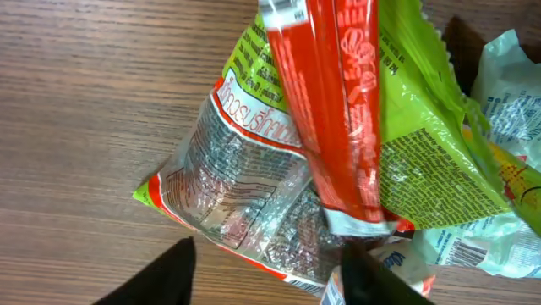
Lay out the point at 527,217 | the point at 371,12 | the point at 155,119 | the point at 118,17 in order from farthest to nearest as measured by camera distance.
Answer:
the point at 155,119
the point at 118,17
the point at 527,217
the point at 371,12

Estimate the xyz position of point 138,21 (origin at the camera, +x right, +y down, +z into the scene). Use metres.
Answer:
(-0.058, -0.058, 0.121)

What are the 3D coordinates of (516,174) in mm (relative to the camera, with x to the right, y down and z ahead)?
(93, 9, 101)

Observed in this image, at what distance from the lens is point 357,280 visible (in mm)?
77

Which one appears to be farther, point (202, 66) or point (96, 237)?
point (96, 237)

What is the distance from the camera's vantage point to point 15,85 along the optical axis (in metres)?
0.137

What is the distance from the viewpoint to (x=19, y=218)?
18.1 centimetres

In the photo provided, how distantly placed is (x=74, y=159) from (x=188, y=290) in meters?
0.116

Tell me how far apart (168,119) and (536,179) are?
159mm

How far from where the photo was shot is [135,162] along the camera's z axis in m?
0.155

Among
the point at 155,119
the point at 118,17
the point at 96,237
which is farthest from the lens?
the point at 96,237

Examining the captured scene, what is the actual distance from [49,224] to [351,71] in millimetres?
212

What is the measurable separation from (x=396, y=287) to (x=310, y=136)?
0.166 feet

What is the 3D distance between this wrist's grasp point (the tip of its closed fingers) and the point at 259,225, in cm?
4.3

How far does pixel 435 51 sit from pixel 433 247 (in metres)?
0.105

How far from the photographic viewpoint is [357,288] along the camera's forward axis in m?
0.077

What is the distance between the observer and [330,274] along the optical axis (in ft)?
0.500

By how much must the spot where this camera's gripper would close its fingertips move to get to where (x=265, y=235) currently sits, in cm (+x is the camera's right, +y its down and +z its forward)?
(-0.1, 0.8, 4.6)

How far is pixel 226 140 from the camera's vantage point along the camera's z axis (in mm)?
106

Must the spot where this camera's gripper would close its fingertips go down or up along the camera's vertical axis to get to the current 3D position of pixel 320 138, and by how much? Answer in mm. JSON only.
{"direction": "up", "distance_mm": 39}

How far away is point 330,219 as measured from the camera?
0.127 metres

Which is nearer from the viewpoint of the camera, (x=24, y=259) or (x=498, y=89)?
(x=498, y=89)

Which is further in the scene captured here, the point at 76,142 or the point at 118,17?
the point at 76,142

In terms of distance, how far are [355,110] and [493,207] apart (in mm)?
74

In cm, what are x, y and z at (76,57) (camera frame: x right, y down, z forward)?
(-9.1, -4.5, 12.9)

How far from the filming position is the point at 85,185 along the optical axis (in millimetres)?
165

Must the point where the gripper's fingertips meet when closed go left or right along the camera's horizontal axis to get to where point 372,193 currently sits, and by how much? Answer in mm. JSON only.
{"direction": "right", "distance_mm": 39}
